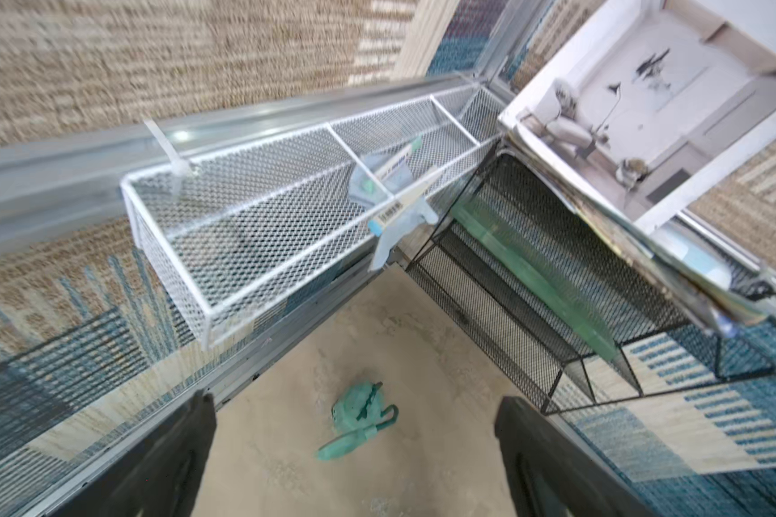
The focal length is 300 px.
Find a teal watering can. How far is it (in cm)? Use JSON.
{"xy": [359, 413], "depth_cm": 40.3}
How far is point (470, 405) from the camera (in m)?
0.551
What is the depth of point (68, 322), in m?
0.235
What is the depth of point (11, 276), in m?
0.182
